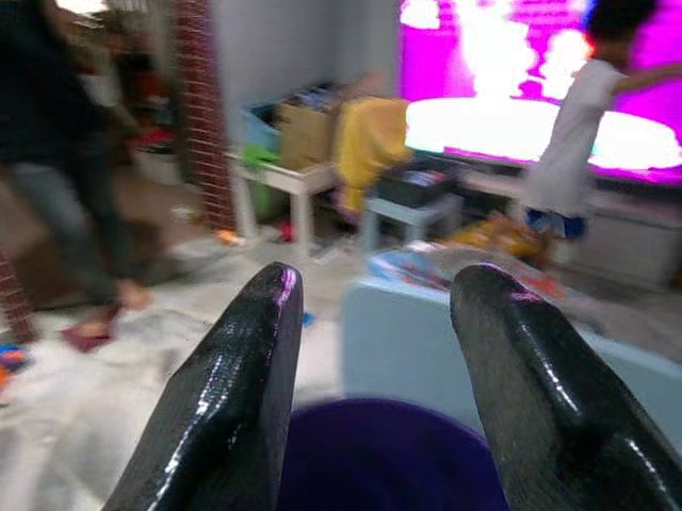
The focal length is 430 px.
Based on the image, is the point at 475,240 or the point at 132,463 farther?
the point at 475,240

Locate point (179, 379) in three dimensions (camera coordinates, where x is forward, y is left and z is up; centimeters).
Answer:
(6.4, 2.4, -2.0)

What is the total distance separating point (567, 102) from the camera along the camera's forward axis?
3.721ft

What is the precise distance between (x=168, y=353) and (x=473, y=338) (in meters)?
1.23

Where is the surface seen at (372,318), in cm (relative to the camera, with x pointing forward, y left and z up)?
(46.9, -3.4, -7.6)

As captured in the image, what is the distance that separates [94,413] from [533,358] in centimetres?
119.2

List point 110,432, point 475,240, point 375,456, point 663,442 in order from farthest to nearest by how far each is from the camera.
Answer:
point 475,240 > point 110,432 > point 375,456 > point 663,442

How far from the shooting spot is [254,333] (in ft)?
0.22

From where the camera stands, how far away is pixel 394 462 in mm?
385

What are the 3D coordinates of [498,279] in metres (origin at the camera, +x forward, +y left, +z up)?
(0.085, -0.031, -0.006)

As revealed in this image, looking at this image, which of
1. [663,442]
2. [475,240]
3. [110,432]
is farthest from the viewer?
[475,240]

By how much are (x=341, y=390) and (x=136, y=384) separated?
0.79 meters

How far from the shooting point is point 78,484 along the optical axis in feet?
2.90

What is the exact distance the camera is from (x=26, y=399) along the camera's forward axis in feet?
3.47

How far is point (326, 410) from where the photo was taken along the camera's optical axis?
362 mm

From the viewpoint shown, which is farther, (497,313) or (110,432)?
(110,432)

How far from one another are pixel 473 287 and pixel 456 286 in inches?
0.48

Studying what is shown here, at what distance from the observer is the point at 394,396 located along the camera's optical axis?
479 mm

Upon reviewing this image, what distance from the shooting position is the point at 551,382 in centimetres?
6.1

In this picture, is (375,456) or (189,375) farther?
(375,456)

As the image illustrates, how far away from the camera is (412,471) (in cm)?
38.0

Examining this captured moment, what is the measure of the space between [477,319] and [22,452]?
121.2cm

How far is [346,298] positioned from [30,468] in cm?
90.5
